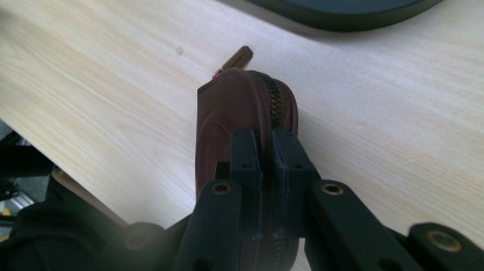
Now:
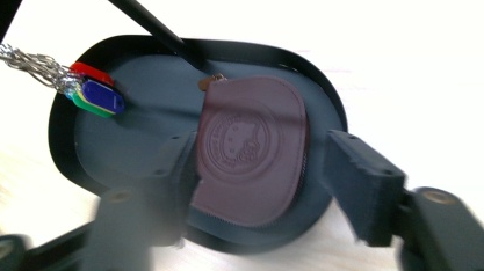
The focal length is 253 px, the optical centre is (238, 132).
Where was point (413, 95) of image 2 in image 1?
out of view
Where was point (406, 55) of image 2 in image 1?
out of view
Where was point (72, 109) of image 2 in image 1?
out of view
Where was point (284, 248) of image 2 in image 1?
[386, 35]
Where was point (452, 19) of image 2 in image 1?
out of view
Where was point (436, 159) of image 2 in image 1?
out of view
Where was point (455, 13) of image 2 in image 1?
out of view
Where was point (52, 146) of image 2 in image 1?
out of view
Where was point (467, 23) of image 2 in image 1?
out of view
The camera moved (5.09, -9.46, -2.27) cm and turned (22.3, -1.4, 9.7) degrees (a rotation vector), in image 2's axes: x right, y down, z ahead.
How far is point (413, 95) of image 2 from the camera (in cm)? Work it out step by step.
In image 1: out of view, so can't triangulate
Depth by eye: about 17.3 cm
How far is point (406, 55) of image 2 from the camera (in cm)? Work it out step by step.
In image 1: out of view, so can't triangulate
Depth by eye: about 18.0 cm
